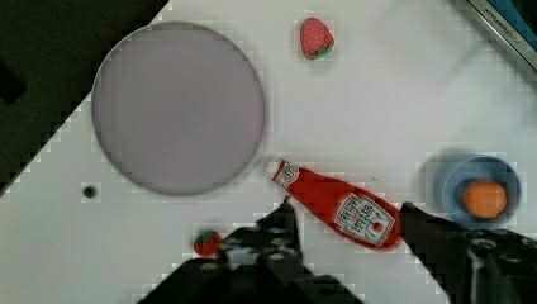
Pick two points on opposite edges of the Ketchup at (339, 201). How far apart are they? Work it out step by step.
Physical size ≈ 6.5 cm
Opposite edges: (328, 224), (348, 184)
Size in pixels = √((348 − 328)² + (224 − 184)²) = 45 px
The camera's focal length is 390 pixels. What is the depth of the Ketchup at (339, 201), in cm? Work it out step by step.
Depth = focal length × physical size ÷ size in pixels = 390 × 6.5 ÷ 45 = 56.3 cm
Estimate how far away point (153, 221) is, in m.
0.60
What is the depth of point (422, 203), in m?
0.60
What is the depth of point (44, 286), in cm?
58.9
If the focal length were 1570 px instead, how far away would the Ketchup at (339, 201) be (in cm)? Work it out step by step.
Depth = focal length × physical size ÷ size in pixels = 1570 × 6.5 ÷ 45 = 226.8 cm
